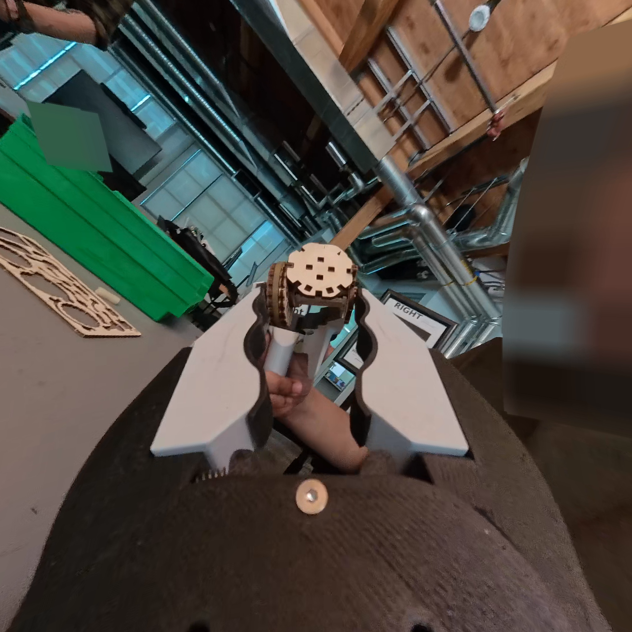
the spot at (82, 342) camera range (m) ... 0.2
the spot at (212, 49) camera range (m) ... 3.8
the spot at (408, 74) camera range (m) ... 2.5
the spot at (122, 26) camera range (m) ... 4.1
depth at the spot at (57, 46) (m) ... 4.6
distance to the spot at (60, 301) minus distance to the wooden subassembly near (313, 285) (m) ... 0.1
